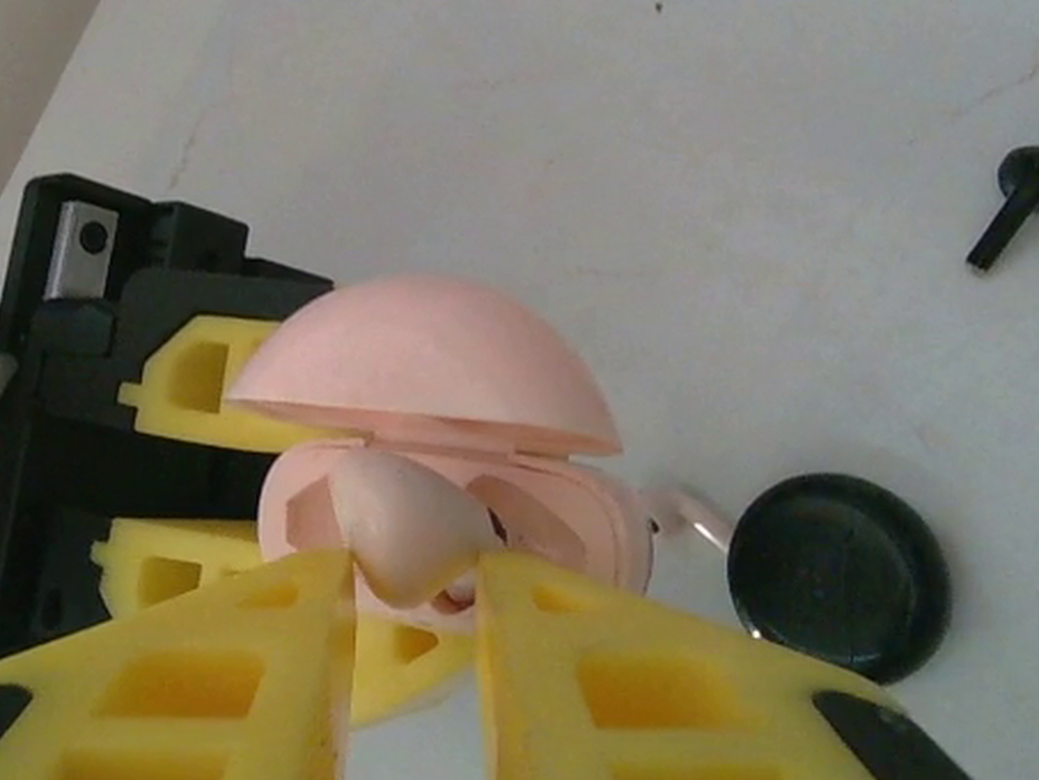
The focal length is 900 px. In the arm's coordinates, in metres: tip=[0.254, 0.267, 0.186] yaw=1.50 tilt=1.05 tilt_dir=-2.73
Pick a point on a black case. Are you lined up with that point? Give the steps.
Black case: pixel (838, 572)
Going straight down, the gripper lands at: (416, 590)
Offset right in the picture ≈ 0.002 m
Offset up in the picture ≈ 0.012 m
Picture right, in the arm's axes = (cos(yaw), sin(yaw)) = (cos(1.50), sin(1.50)) = (0.071, 0.997)
Picture up, in the arm's axes = (-sin(yaw), cos(yaw)) = (-0.997, 0.071)
Move = offset right × picture right + offset up × picture up = 0.002 × (0.071, 0.997) + 0.012 × (-0.997, 0.071) = (-0.012, 0.003) m
Goal = tip + move = (0.254, 0.267) + (-0.012, 0.003) = (0.242, 0.270) m
Distance to move = √((-0.012)² + 0.003²) = 0.012 m
Lined up (within 0.02 m)? 0.012 < 0.02, so yes
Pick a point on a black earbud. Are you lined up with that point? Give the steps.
Black earbud: pixel (1019, 193)
Going straight down, the gripper lands at: (416, 590)
Offset right in the picture ≈ 0.056 m
Offset up in the picture ≈ 0.097 m
Picture right, in the arm's axes = (cos(yaw), sin(yaw)) = (cos(1.50), sin(1.50)) = (0.071, 0.997)
Picture up, in the arm's axes = (-sin(yaw), cos(yaw)) = (-0.997, 0.071)
Move = offset right × picture right + offset up × picture up = 0.056 × (0.071, 0.997) + 0.097 × (-0.997, 0.071) = (-0.093, 0.063) m
Goal = tip + move = (0.254, 0.267) + (-0.093, 0.063) = (0.161, 0.330) m
Distance to move = √((-0.093)² + 0.063²) = 0.112 m
Lined up (within 0.02 m)? 0.112 ≥ 0.02, so no
